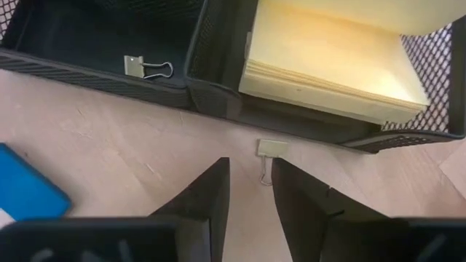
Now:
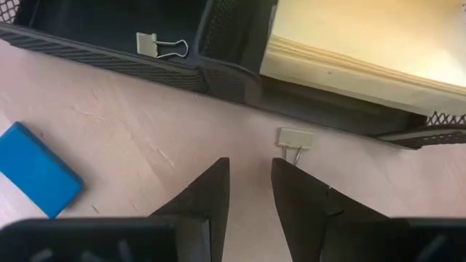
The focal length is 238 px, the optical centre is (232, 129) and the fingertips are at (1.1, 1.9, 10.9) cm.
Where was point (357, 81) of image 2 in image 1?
[322, 97]
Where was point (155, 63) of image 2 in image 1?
[144, 83]
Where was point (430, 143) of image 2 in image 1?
[385, 146]
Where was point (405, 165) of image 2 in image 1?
[366, 168]
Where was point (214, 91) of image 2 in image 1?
[198, 108]
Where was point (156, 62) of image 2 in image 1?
[145, 83]
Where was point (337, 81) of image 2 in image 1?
[305, 97]
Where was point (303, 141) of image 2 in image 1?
[280, 150]
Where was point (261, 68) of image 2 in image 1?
[239, 86]
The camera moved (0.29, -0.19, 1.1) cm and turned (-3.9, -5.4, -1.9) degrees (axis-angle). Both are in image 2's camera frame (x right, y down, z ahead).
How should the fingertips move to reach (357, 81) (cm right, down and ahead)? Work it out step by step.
Match in image 1: (322, 97)
Lens distortion: small
Corrected for the turn = (322, 97) rotated by (3.9, 5.4, 1.9) degrees = (351, 82)
Disparity in x = 351 - 357 = -6 px, too small to triangulate
Depth ≈ 9.3 cm
Right of the camera = (x - centre x) × depth / focal length = (357 - 232) × 9.3 / 238 = 4.9 cm
Down from the camera = (y - centre y) × depth / focal length = (81 - 129) × 9.3 / 238 = -1.9 cm
From the fingertips = (right, down, depth) - fingertips = (4.9, -1.9, 9.3) - (1.1, 1.9, 10.9) = (3.8, -3.8, -1.6) cm
Between the fingers? no
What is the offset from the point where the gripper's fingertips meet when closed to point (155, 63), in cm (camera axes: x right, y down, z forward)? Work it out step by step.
Match in image 1: (144, 83)
Lens distortion: small
Corrected for the turn = (144, 83) rotated by (3.9, 5.4, 1.9) degrees = (169, 65)
Disparity in x = 169 - 155 = 14 px
Pixels from centre = 169 - 232 = -63 px
Depth = (focal length × move right - pixels from centre × move ahead) / disparity = (238 × 0.29 - (-63) × 1.1) / 14 = (69.02 - (-69.3)) / 14 = 138.32 / 14 = 9.9 cm
Right of the camera = (x - centre x) × depth / focal length = (155 - 232) × 9.9 / 238 = -3.2 cm
Down from the camera = (y - centre y) × depth / focal length = (63 - 129) × 9.9 / 238 = -2.7 cm
From the fingertips = (right, down, depth) - fingertips = (-3.2, -2.7, 9.9) - (1.1, 1.9, 10.9) = (-4.3, -4.6, -1.0) cm
Between the fingers? no
